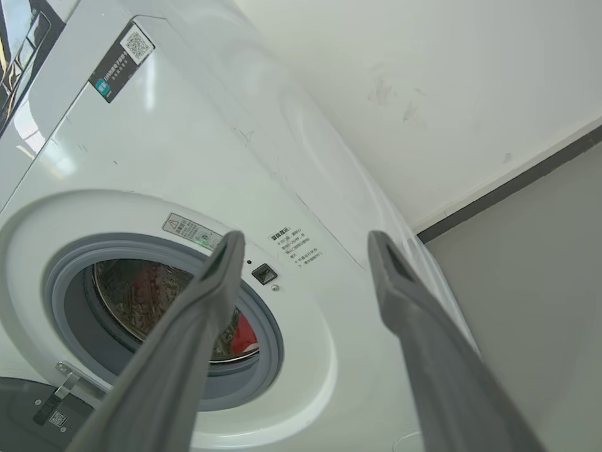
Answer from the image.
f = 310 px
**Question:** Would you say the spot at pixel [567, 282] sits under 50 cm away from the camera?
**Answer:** No

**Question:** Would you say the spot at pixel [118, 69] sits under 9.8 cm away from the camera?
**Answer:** No

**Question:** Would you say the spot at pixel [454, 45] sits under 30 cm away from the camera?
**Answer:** No

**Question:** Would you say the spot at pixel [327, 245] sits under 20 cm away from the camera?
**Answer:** No

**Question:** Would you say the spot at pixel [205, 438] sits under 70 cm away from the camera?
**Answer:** Yes

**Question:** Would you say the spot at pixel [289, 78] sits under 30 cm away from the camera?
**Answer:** No

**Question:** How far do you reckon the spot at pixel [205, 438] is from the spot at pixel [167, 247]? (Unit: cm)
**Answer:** 41.0 cm

